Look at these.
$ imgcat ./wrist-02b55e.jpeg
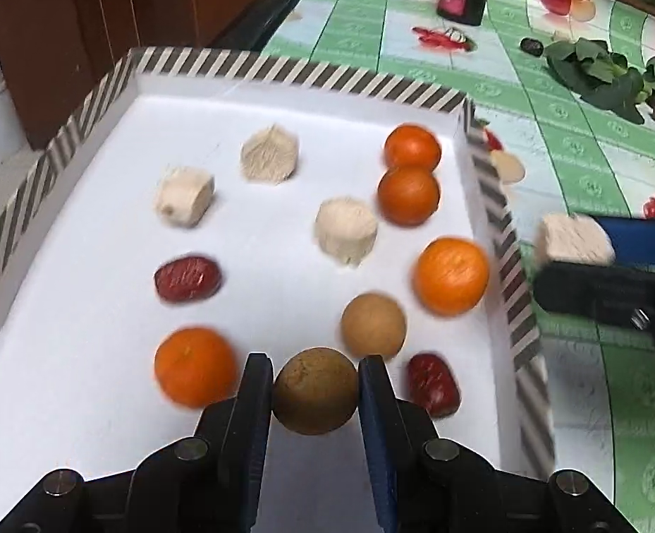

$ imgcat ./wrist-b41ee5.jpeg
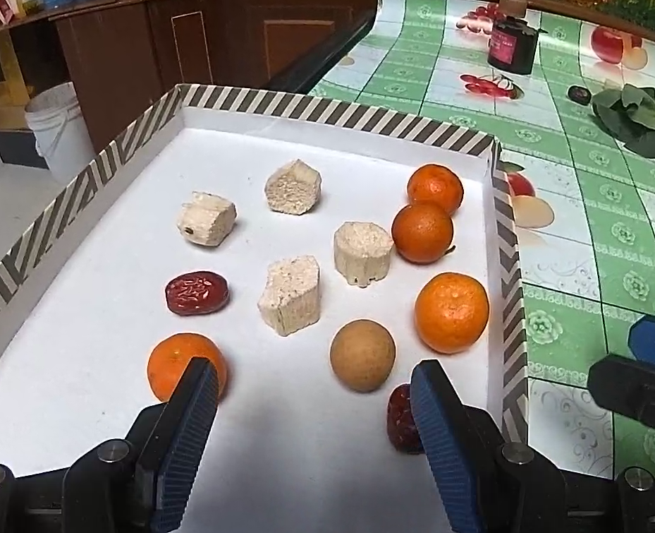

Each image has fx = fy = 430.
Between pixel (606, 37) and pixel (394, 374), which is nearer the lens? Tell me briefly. Looks like pixel (394, 374).
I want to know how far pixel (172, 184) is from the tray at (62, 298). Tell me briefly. 101 mm or so.
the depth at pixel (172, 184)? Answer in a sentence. I'd say 254 mm.
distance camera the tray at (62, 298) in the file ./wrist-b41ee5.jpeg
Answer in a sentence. I'd estimate 187 mm.
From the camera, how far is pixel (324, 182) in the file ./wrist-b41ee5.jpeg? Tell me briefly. Close to 262 mm.
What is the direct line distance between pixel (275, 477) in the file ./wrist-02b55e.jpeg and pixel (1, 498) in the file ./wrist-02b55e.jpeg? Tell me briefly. Close to 108 mm.
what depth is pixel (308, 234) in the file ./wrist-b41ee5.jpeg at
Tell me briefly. About 231 mm from the camera.
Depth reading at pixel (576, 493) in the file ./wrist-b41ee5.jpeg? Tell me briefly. Estimated at 66 mm.
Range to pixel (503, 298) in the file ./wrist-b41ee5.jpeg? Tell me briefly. Maybe 184 mm.
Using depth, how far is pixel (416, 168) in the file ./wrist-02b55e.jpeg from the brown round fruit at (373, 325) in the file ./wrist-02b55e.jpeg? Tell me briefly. Approximately 89 mm.
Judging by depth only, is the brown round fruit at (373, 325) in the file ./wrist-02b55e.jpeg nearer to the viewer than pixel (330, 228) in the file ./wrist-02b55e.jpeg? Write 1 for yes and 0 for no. 1
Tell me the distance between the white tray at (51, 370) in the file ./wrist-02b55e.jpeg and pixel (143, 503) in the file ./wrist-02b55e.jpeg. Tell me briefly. Somewhere around 118 mm.
